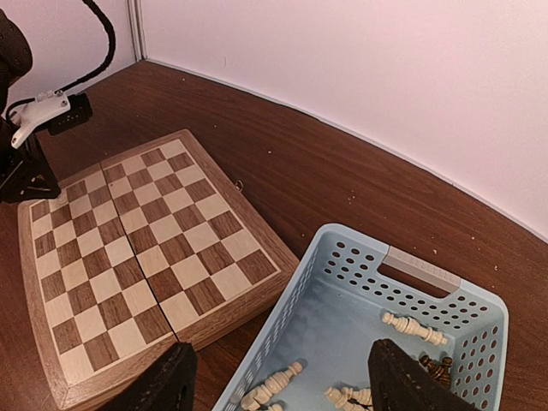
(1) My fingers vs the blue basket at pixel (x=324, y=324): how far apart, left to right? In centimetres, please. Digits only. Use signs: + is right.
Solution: +4.4
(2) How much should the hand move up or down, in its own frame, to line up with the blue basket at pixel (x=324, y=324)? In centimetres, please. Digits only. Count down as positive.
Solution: +13.5
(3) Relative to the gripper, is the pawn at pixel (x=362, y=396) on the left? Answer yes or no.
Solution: no
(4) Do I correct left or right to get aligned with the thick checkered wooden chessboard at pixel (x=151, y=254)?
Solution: left
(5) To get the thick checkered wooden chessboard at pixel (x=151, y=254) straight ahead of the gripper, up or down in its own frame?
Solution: down
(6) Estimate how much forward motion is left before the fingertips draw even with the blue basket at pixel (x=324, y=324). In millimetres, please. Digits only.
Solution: 139
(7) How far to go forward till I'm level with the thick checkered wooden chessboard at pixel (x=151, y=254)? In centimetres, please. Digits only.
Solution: 17.2
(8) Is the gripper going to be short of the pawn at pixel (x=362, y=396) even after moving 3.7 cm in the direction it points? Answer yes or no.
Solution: yes
